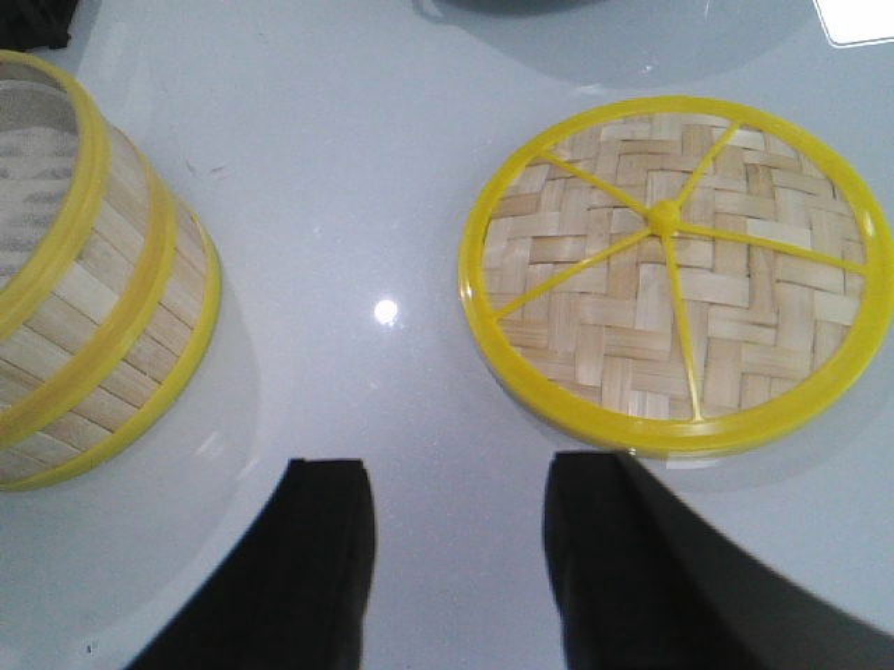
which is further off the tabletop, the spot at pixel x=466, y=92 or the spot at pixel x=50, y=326 spot at pixel x=50, y=326
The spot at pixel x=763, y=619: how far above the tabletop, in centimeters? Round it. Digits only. 27
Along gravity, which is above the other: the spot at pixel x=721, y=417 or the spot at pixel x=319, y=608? spot at pixel x=319, y=608
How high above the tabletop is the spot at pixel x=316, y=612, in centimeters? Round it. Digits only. 27
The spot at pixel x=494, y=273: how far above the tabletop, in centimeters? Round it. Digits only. 2
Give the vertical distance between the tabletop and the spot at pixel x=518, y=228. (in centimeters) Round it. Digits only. 3
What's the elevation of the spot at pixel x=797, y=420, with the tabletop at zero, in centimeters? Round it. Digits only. 2
